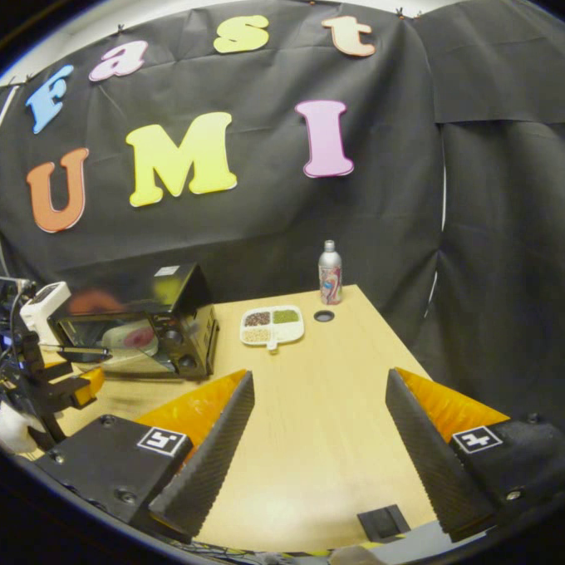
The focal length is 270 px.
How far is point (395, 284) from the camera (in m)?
0.92
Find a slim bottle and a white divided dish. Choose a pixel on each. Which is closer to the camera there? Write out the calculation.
Slim bottle: at (330, 264), depth ≈ 66.5 cm
White divided dish: at (270, 333), depth ≈ 60.3 cm
Comparison: 60.3 < 66.5
Answer: white divided dish
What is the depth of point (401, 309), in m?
0.97
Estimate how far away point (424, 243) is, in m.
0.88
